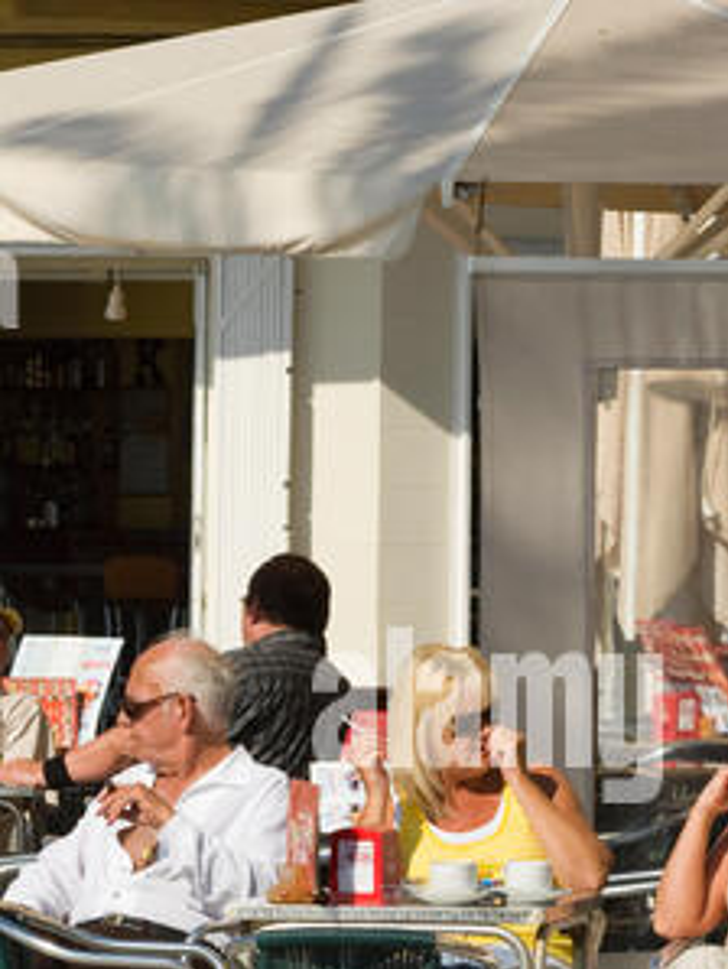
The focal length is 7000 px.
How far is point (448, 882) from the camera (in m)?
16.062
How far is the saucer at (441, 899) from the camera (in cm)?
1592.2
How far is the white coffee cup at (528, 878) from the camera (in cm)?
1625.0
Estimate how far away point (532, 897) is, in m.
16.125
